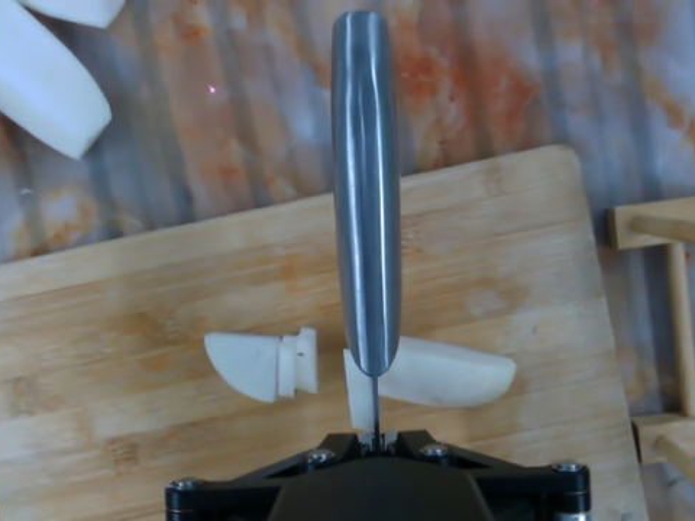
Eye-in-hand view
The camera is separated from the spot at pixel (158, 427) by 34.8 centimetres.
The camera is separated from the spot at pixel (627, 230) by 32.4 centimetres.
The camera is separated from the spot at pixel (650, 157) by 33.5 centimetres.
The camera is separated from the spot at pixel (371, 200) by 15.7 centimetres.
